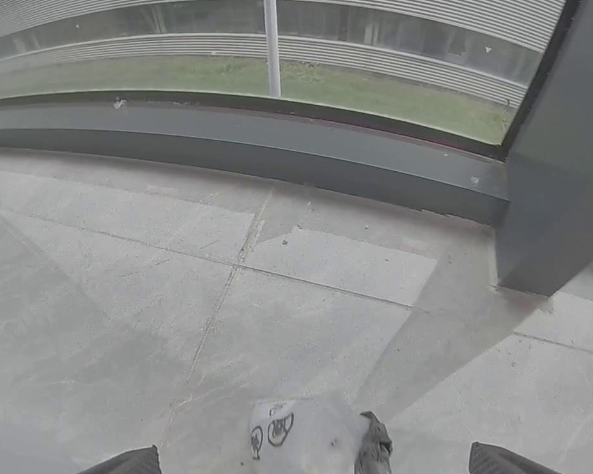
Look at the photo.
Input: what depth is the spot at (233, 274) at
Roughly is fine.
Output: Approximately 321 millimeters.
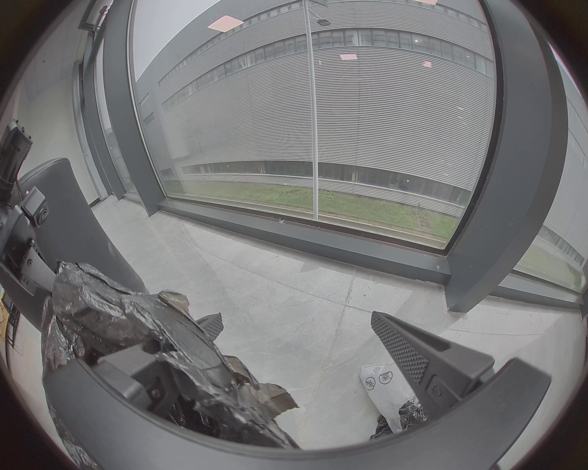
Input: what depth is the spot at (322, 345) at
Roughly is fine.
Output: Approximately 273 millimeters.
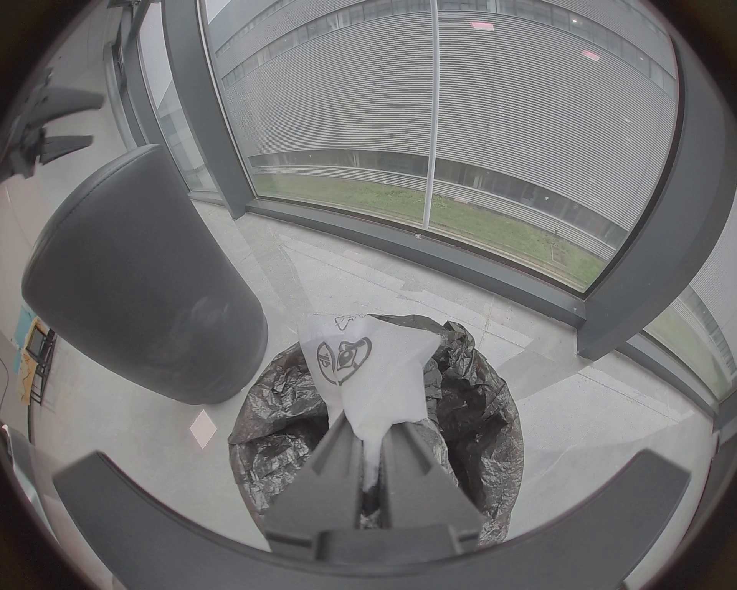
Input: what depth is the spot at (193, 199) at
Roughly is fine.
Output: Approximately 1342 millimeters.
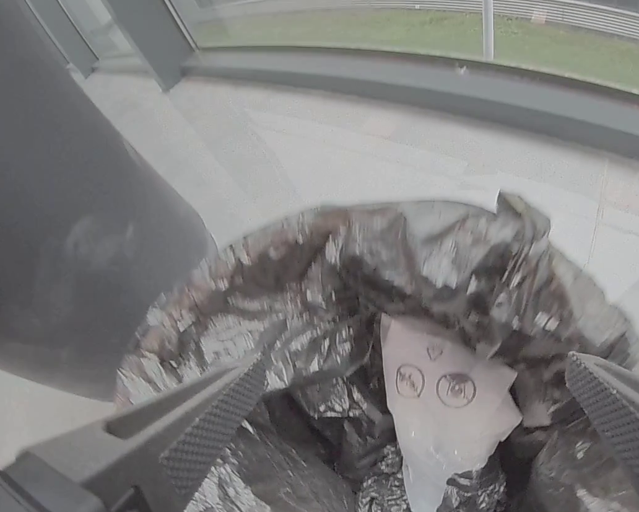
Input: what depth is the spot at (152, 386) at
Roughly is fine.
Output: Approximately 147 millimeters.
